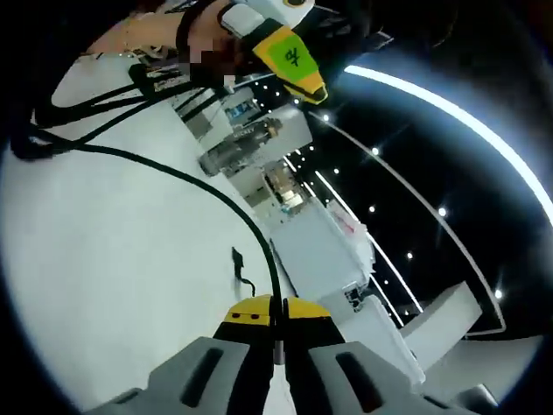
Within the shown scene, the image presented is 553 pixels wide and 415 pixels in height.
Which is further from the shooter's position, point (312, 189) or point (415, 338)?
point (312, 189)

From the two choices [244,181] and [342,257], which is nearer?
[342,257]

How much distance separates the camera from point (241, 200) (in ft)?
2.44

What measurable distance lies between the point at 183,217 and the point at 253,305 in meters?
0.23

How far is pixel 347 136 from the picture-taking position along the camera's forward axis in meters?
3.61

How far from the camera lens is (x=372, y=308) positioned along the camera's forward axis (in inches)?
18.27

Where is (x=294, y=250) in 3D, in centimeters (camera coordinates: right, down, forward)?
(7.3, 17.9, 74.7)

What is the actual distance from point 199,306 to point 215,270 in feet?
0.30

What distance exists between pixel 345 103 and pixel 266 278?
386.5cm

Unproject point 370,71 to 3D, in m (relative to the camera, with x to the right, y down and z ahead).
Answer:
(1.135, -1.686, 1.596)

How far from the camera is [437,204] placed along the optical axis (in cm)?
208.3

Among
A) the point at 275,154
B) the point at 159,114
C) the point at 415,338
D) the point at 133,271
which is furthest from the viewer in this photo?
the point at 275,154

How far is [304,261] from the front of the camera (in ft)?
2.30

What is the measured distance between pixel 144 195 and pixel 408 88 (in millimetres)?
2279

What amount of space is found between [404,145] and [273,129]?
287.4 centimetres

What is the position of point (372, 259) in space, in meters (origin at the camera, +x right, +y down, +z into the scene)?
(0.418, 0.230, 0.711)

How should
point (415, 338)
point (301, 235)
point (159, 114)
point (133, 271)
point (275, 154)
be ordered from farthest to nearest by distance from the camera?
point (275, 154) > point (415, 338) > point (301, 235) > point (159, 114) > point (133, 271)

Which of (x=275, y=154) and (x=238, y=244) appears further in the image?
(x=275, y=154)

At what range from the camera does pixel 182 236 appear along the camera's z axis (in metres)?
0.24

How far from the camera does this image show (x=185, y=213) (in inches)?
10.98

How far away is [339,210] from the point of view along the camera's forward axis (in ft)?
2.71

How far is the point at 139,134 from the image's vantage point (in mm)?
231

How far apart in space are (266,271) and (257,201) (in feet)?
10.44
